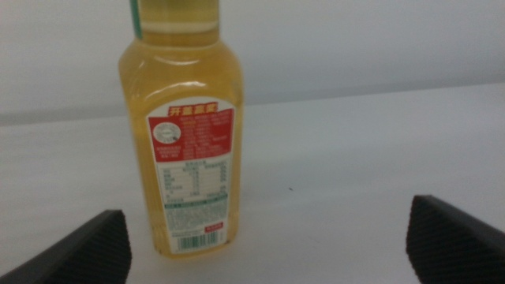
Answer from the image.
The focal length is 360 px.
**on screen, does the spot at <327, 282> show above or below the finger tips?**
Below

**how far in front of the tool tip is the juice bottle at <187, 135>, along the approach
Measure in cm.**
7.1cm

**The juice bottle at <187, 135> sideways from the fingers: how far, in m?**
Left: 0.038m

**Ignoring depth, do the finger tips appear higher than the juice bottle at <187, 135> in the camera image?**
No

